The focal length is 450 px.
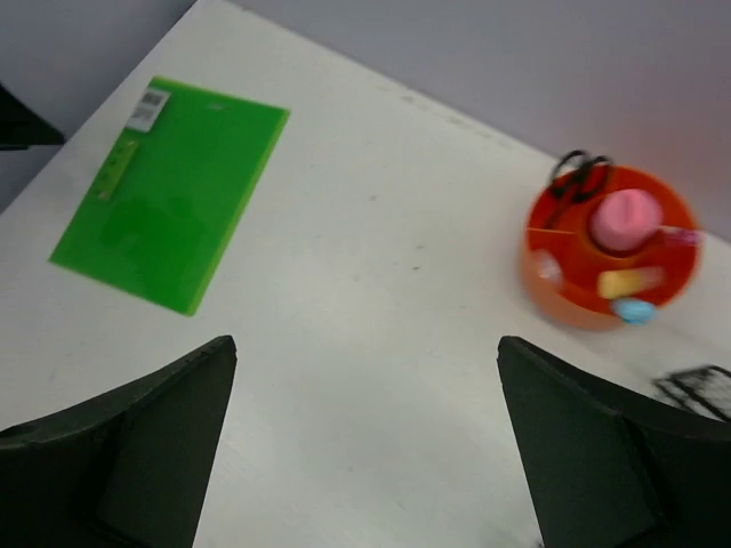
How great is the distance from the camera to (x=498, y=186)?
0.50m

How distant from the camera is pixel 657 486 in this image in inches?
2.64

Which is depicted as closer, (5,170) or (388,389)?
(388,389)

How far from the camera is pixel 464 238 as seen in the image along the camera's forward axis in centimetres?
49.2

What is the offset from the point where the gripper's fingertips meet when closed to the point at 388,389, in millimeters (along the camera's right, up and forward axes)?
(20, -94, 321)

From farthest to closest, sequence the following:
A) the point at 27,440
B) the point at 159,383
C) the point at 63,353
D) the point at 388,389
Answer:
the point at 63,353, the point at 388,389, the point at 159,383, the point at 27,440

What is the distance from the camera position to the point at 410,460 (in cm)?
44.7

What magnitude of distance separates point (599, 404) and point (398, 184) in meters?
0.46

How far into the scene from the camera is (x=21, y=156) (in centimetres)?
65.4

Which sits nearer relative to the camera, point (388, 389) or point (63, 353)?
point (388, 389)

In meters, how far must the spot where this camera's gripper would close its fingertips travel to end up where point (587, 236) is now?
0.31

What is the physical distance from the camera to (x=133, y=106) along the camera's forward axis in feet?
2.17

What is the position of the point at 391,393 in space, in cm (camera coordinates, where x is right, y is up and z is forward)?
(2.1, -12.1, 46.8)

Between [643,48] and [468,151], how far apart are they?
0.19 meters

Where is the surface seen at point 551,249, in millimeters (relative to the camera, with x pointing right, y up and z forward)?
(169, 26, 421)

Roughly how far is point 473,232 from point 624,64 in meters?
0.20

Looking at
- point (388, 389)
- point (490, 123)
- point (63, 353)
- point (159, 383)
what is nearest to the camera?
point (159, 383)

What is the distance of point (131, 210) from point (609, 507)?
0.66m

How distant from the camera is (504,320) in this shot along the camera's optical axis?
0.46m

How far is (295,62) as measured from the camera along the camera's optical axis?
1.999 feet

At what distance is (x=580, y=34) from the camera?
1.292 feet

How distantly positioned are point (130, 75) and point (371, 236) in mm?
482

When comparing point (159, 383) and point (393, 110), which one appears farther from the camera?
point (393, 110)

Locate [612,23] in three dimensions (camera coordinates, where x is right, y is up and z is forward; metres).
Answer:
(0.199, 0.209, 0.366)

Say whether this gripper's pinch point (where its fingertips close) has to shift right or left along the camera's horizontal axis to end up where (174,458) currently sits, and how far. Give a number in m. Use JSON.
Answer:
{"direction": "left", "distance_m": 0.044}

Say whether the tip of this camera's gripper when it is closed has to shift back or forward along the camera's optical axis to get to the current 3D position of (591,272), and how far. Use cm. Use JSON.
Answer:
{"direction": "forward", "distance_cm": 24.8}

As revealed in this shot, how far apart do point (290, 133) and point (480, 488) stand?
0.47 m
